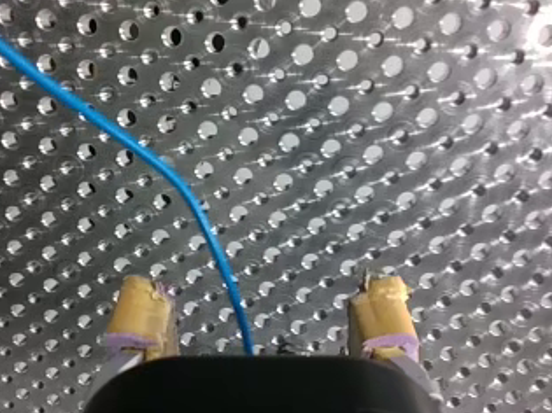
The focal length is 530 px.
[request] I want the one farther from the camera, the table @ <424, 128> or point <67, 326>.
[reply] Point <67, 326>
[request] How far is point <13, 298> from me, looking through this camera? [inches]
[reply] Approx. 11.6 in
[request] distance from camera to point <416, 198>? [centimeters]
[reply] Approx. 25.6 cm
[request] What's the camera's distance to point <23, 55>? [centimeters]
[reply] Approx. 24.8 cm
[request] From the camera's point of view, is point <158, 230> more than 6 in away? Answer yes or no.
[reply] Yes
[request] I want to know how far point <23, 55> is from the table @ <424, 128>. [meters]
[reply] Approx. 0.190 m
